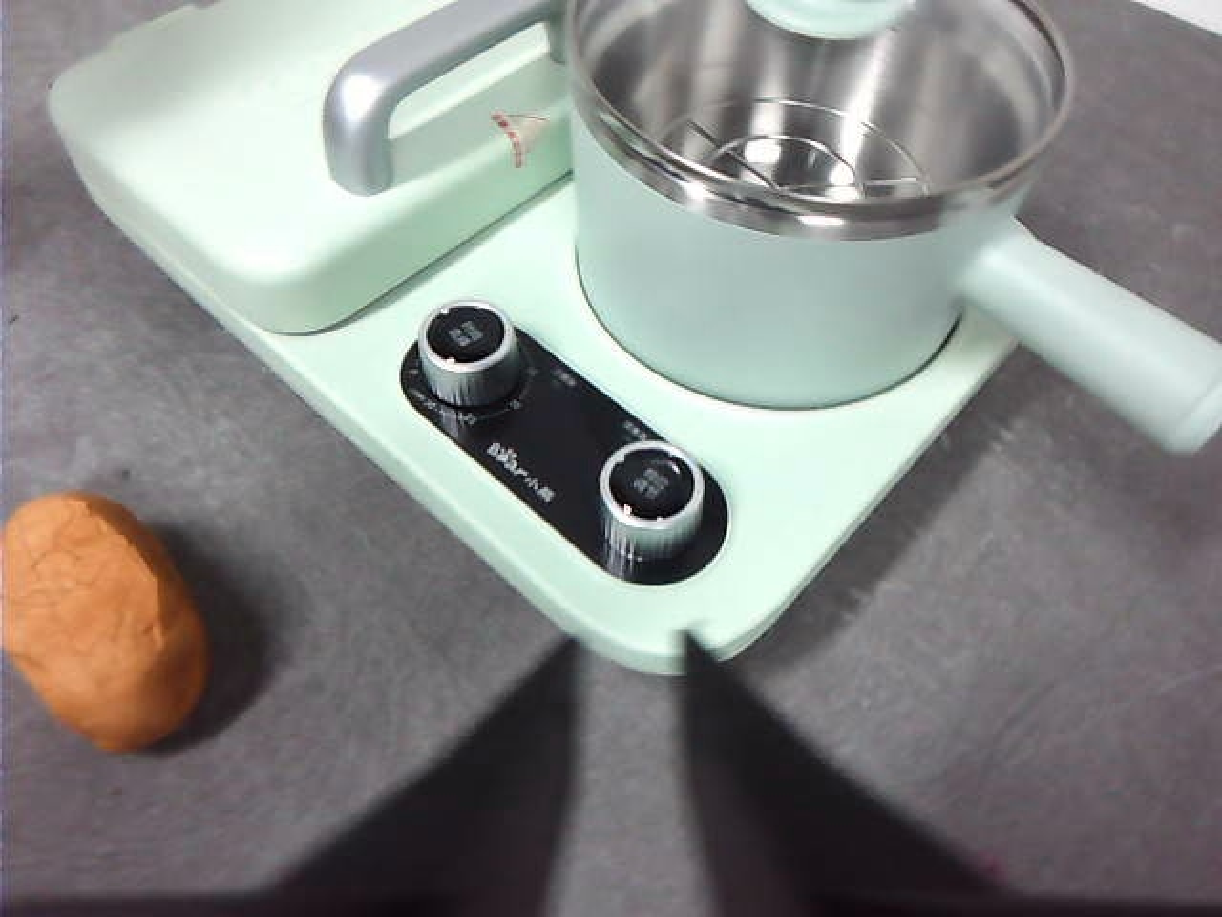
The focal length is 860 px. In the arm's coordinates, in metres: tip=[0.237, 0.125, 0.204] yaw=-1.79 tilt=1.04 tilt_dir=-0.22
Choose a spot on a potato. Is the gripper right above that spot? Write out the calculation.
Potato: pixel (104, 629)
Going straight down, the gripper lands: below the image
Gap right in the image ≈ -0.160 m
Gap up in the image ≈ 0.068 m
Image right, in the arm's axes = (cos(yaw), sin(yaw)) = (cos(-1.79), sin(-1.79)) = (-0.217, -0.976)
Image up, in the arm's axes = (-sin(yaw), cos(yaw)) = (0.976, -0.217)
Move = gap right · image right + gap up · image up = -0.160 · (-0.217, -0.976) + 0.068 · (0.976, -0.217) = (0.101, 0.141) m
Target = tip + move = (0.237, 0.125) + (0.101, 0.141) = (0.338, 0.266) m
Length of the move = √(0.101² + 0.141²) = 0.173 m
Lined up (within 0.02 m)? 0.173 ≥ 0.02, so no
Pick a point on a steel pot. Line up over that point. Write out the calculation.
Steel pot: pixel (799, 201)
Going straight down, the gripper lands: below the image
Gap right in the image ≈ 0.045 m
Gap up in the image ≈ 0.145 m
Image right, in the arm's axes = (cos(yaw), sin(yaw)) = (cos(-1.79), sin(-1.79)) = (-0.217, -0.976)
Image up, in the arm's axes = (-sin(yaw), cos(yaw)) = (0.976, -0.217)
Move = gap right · image right + gap up · image up = 0.045 · (-0.217, -0.976) + 0.145 · (0.976, -0.217) = (0.132, -0.075) m
Target = tip + move = (0.237, 0.125) + (0.132, -0.075) = (0.369, 0.050) m
Length of the move = √(0.132² + (-0.075)²) = 0.152 m
Lined up before the move (within 0.02 m)? 0.152 ≥ 0.02, so no
